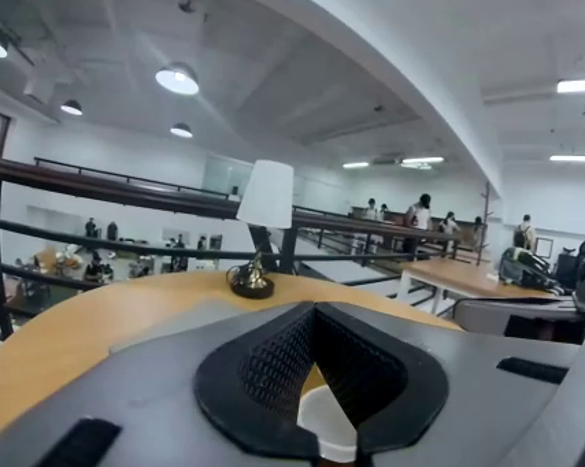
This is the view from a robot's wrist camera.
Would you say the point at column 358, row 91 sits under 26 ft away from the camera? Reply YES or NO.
YES
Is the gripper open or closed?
Open
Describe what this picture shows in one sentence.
A gripper with black textured fingers is over a round wooden table with a lamp and a white cup, in a large white hall with railings and people in the background.
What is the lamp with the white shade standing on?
The round wooden table
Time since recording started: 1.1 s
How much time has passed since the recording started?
1.1 s have passed since the recording started.
